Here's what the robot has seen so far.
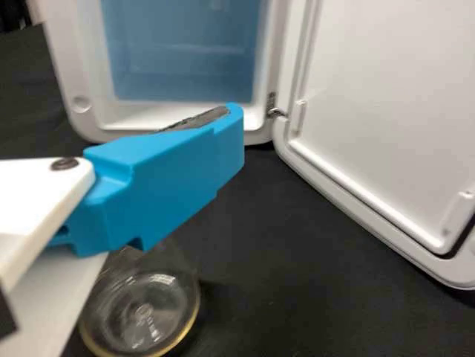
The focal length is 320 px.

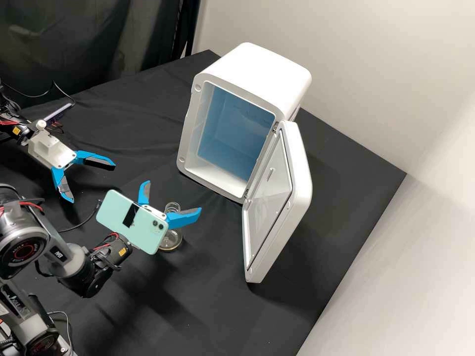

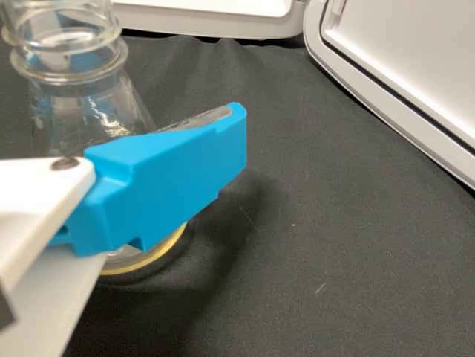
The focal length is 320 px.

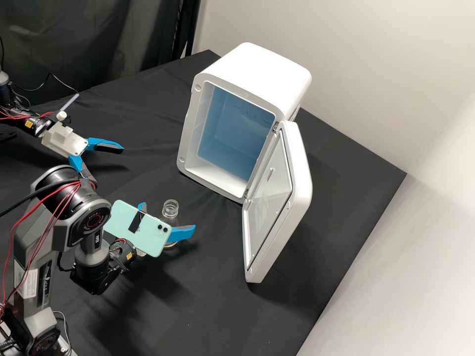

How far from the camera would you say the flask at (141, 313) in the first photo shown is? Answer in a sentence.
The distance from the camera to the flask at (141, 313) in the first photo shown is 24.3 centimeters.
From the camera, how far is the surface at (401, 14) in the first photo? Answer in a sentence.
From the look of it, the surface at (401, 14) in the first photo is 24.0 centimeters from the camera.
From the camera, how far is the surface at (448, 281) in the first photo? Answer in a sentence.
Relative to the camera, the surface at (448, 281) in the first photo sits at a depth of 25.6 centimeters.
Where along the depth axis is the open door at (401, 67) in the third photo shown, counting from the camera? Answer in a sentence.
The camera sees the open door at (401, 67) in the third photo shown at a depth of 24.9 centimeters.
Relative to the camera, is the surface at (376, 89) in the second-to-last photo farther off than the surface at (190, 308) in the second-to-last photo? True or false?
True.
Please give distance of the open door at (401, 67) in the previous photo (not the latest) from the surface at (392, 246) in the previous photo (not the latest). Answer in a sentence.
The straight-line distance between the open door at (401, 67) in the previous photo (not the latest) and the surface at (392, 246) in the previous photo (not the latest) is 14.0 centimeters.
